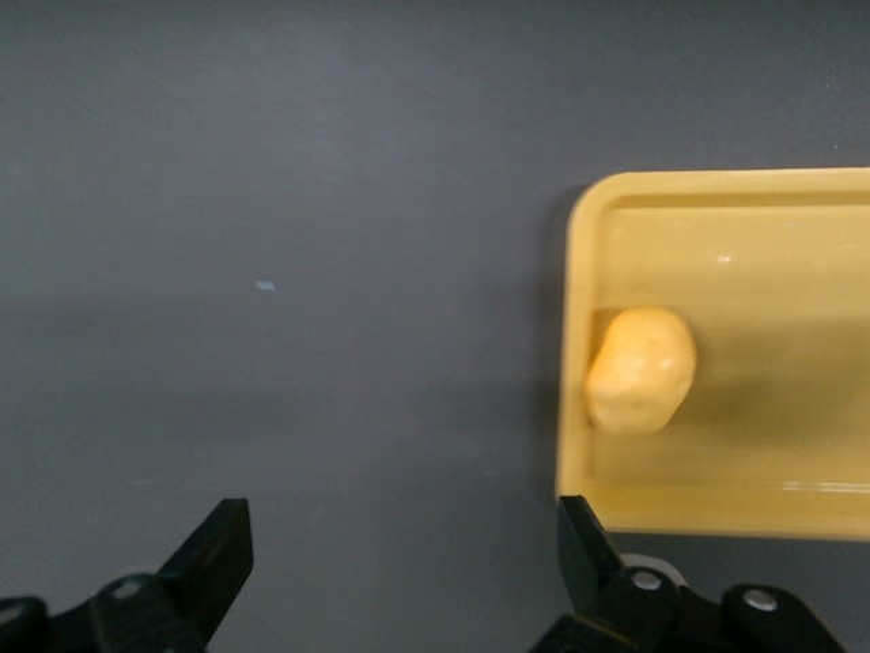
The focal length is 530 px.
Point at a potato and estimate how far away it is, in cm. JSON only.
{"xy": [642, 373], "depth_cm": 33.7}
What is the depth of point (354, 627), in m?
0.486
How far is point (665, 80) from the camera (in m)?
0.343
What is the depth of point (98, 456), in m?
0.463
